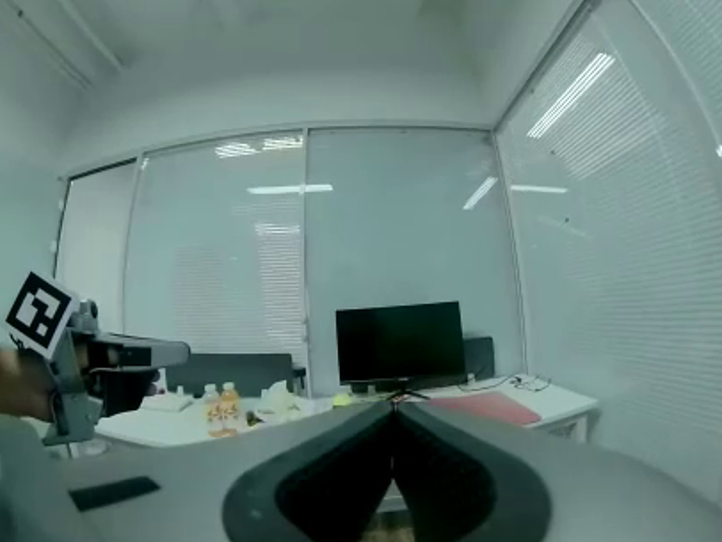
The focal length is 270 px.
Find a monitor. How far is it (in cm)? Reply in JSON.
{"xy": [399, 343], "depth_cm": 128.4}
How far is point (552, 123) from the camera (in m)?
1.118
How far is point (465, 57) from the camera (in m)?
1.803
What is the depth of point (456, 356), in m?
1.280
